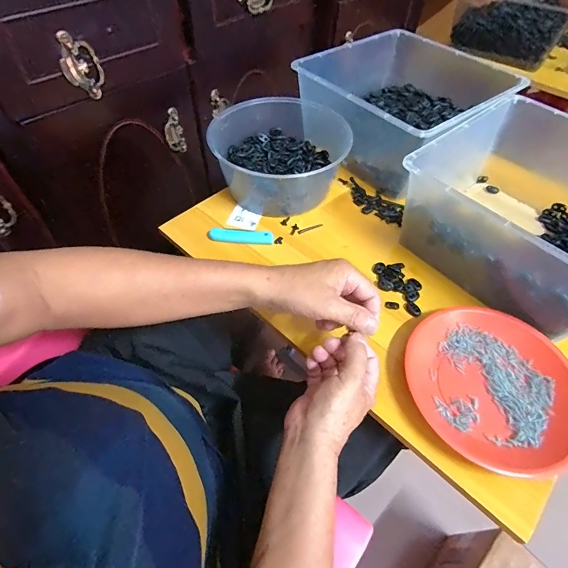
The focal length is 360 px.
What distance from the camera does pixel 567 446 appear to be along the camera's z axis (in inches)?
14.62

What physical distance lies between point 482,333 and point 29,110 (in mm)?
684

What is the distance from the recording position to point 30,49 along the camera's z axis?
18.08 inches

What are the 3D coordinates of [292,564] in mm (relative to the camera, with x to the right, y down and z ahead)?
(7, 223, 286)

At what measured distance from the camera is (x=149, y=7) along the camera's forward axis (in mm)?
532

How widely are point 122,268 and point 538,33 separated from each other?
1.221m

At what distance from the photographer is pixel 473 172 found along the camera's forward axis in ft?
2.170

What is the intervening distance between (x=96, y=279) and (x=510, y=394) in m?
0.464

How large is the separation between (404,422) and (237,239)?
0.343m

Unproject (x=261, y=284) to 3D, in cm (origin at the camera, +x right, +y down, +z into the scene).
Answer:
(-2.3, 0.1, 36.2)

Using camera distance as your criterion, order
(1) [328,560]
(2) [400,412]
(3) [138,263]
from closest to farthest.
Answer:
(1) [328,560]
(3) [138,263]
(2) [400,412]

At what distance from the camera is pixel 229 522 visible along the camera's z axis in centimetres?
39.7

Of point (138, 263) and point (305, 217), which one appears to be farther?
point (305, 217)

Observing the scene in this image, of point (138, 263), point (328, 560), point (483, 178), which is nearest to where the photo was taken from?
point (328, 560)

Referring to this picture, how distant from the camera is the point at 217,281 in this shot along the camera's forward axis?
360mm

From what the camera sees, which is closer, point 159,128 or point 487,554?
point 487,554

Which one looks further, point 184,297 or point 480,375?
point 480,375

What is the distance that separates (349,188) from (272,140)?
0.170 metres

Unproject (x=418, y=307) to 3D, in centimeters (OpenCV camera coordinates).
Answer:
(18.5, 3.2, 49.5)

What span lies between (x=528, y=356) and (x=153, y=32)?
0.704 m

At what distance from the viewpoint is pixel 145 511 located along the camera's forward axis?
26.9 centimetres

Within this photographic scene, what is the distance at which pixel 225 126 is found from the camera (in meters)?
0.613

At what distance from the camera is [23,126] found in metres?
0.515
